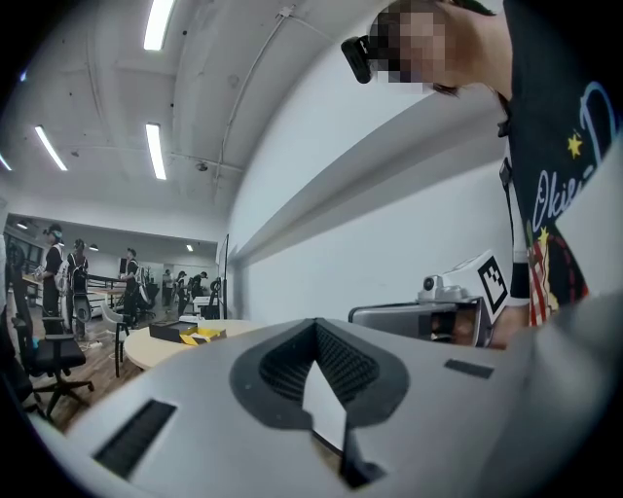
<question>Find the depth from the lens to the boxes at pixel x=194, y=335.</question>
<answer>~66.3 cm</answer>
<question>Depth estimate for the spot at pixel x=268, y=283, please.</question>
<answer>~124.6 cm</answer>
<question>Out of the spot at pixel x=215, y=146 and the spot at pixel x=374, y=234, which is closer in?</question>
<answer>the spot at pixel x=374, y=234</answer>
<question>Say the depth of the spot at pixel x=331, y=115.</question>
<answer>~52.2 cm</answer>
